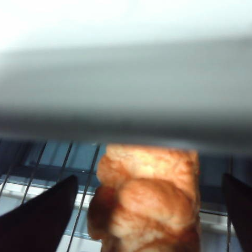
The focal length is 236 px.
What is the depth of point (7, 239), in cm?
7.2
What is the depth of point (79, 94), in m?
0.118
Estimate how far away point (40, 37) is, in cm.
12.1
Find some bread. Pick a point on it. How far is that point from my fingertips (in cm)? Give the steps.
Where the fingertips would meet: at (151, 181), depth ≈ 12.3 cm
Bread: at (148, 205), depth ≈ 9.7 cm
Forward = object depth - fingertip depth = 9.7 - 12.3 = -2.6 cm
Right of the fingertips ≈ -0.2 cm
Down from the fingertips ≈ 0.3 cm
Straight-line distance = √(forward² + right² + down²) = √((-2.6)² + (-0.2)² + 0.3²) = 2.6 cm
